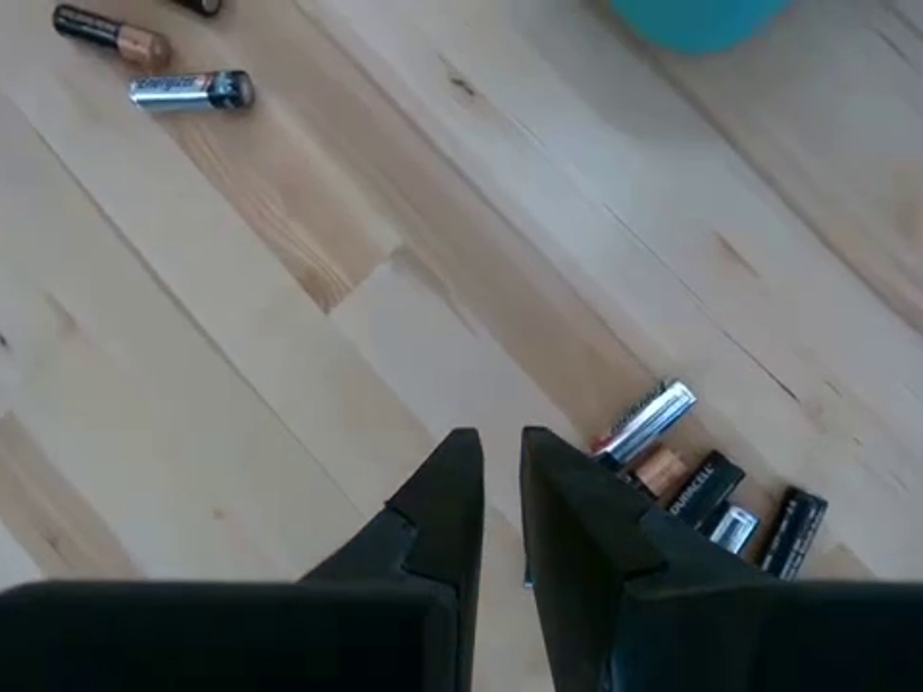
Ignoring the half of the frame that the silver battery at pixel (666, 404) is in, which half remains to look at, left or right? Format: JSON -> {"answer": "left"}
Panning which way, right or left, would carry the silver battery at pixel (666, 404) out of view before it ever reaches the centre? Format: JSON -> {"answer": "left"}
